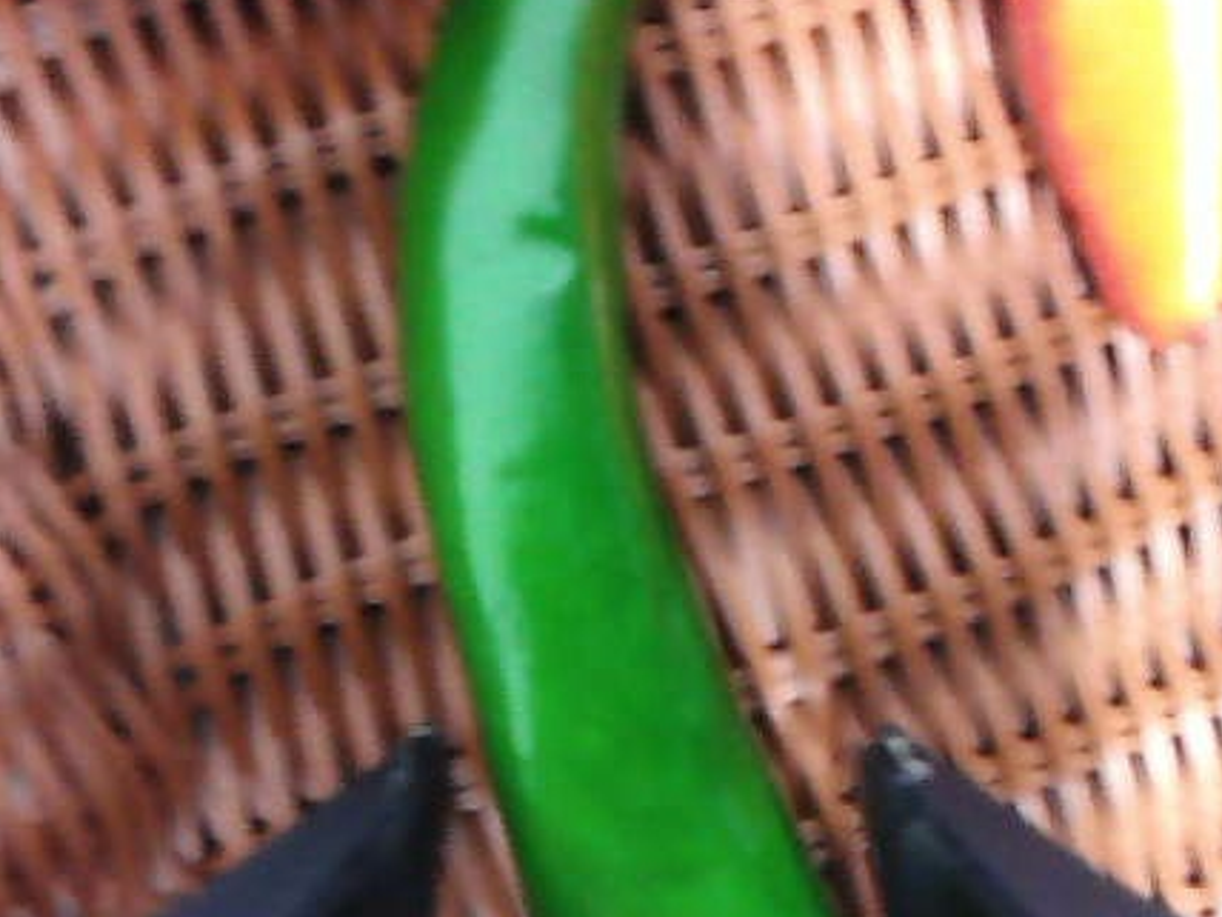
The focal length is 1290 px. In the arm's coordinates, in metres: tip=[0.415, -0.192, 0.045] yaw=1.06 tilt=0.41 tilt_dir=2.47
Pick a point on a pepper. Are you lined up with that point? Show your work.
Pepper: pixel (583, 567)
Where the gripper would land: (668, 821)
Error right in the picture ≈ -0.009 m
Error up in the picture ≈ 0.024 m
Picture right, in the arm's axes = (cos(yaw), sin(yaw)) = (cos(1.06), sin(1.06)) = (0.489, 0.872)
Picture up, in the arm's axes = (-sin(yaw), cos(yaw)) = (-0.872, 0.489)
Move = error right × picture right + error up × picture up = -0.009 × (0.489, 0.872) + 0.024 × (-0.872, 0.489) = (-0.025, 0.004) m
Target = tip + move = (0.415, -0.192) + (-0.025, 0.004) = (0.390, -0.188) m
Distance to move = √((-0.025)² + 0.004²) = 0.025 m
Lined up (within 0.02 m)? 0.025 ≥ 0.02, so no
